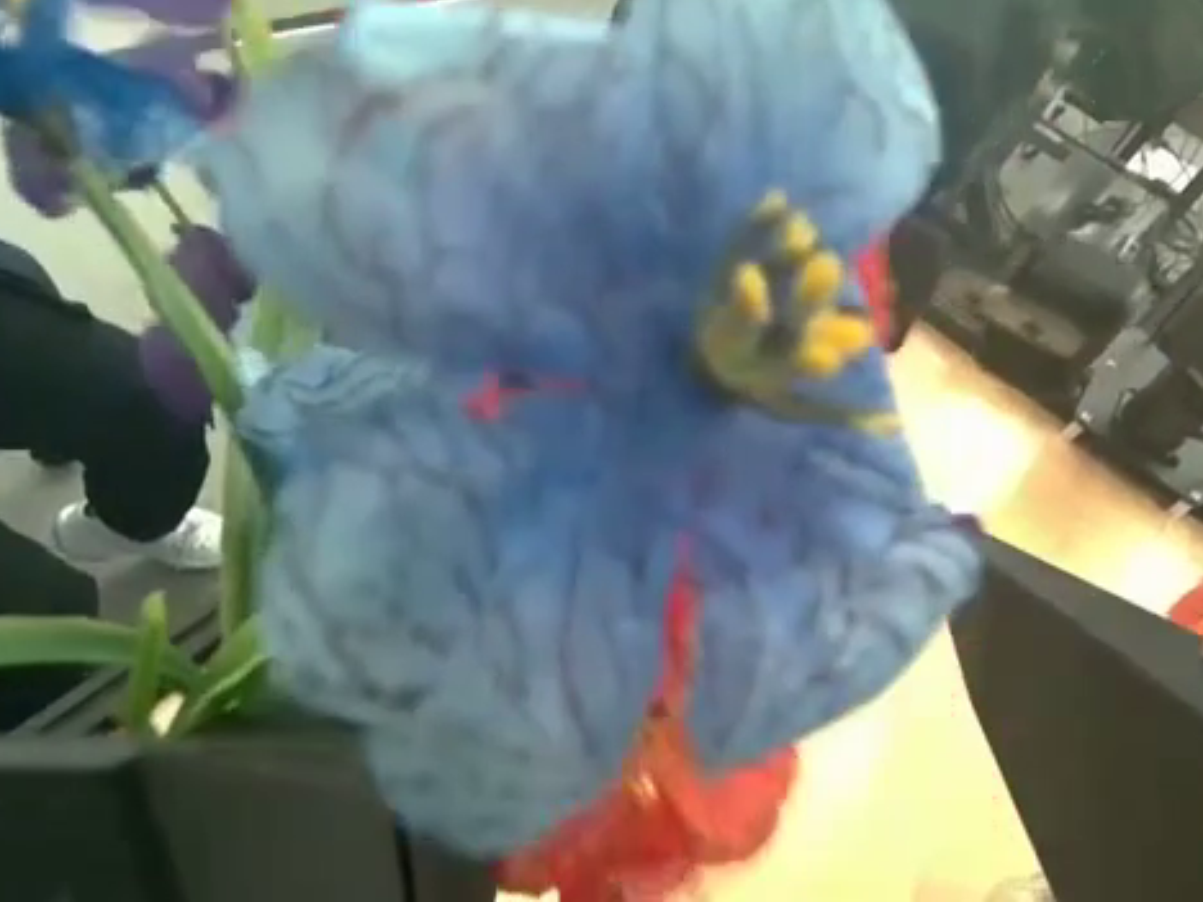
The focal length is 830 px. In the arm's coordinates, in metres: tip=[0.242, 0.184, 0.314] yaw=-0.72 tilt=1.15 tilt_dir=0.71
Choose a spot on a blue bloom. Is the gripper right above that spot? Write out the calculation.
Blue bloom: at (584, 363)
Where the gripper would land: below the picture
Offset right in the picture ≈ -0.030 m
Offset up in the picture ≈ -0.013 m (measured in the arm's xy plane; from this camera angle, the point appears above the landing spot)
Picture right, in the arm's axes = (cos(yaw), sin(yaw)) = (cos(-0.72), sin(-0.72)) = (0.752, -0.659)
Picture up, in the arm's axes = (-sin(yaw), cos(yaw)) = (0.659, 0.752)
Move = offset right × picture right + offset up × picture up = -0.030 × (0.752, -0.659) + (-0.013) × (0.659, 0.752) = (-0.031, 0.010) m
Goal = tip + move = (0.242, 0.184) + (-0.031, 0.010) = (0.211, 0.194) m
Distance to move = √((-0.031)² + 0.010²) = 0.033 m
Lined up (within 0.02 m)? 0.033 ≥ 0.02, so no
